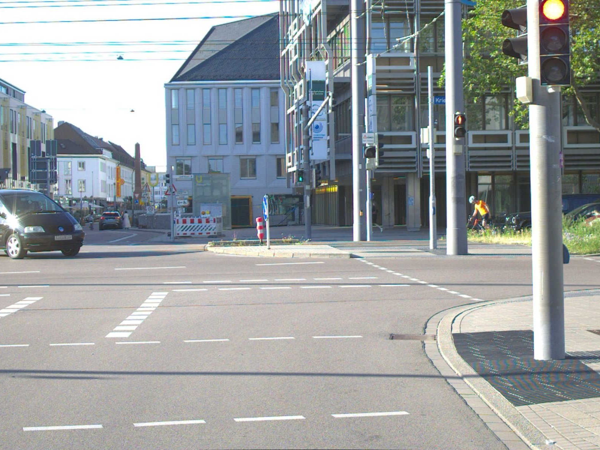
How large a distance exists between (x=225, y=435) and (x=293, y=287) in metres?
13.2

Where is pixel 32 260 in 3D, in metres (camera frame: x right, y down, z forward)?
(-6.30, 0.84, 30.25)

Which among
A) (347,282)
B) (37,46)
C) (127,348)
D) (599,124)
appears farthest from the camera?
(599,124)

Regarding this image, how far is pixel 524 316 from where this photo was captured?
52.7 feet

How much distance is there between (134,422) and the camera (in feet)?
28.7

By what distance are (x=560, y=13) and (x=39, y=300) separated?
42.4m

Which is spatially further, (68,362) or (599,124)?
(599,124)

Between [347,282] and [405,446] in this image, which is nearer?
[405,446]

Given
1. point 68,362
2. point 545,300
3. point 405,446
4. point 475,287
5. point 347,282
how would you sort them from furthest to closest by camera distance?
point 347,282 → point 475,287 → point 545,300 → point 68,362 → point 405,446

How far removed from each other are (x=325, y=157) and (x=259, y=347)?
54301 mm

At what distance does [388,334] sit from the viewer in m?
14.3

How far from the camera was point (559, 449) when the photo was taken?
7786mm

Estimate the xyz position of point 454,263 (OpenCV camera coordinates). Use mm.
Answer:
(3235, 805, 26968)

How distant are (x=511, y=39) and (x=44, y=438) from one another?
5175 centimetres

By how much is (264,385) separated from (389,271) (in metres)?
15.0

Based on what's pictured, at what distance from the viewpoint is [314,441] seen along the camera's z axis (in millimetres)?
8180

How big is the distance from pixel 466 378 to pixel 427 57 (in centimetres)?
5601

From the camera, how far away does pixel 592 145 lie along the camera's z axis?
66.9 meters

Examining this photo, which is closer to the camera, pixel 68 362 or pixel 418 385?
pixel 418 385

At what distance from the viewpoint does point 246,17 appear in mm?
37408

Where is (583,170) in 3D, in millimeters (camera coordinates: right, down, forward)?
(15708, -3028, 71279)

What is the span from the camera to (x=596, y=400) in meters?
9.43

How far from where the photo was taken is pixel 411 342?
44.2 feet
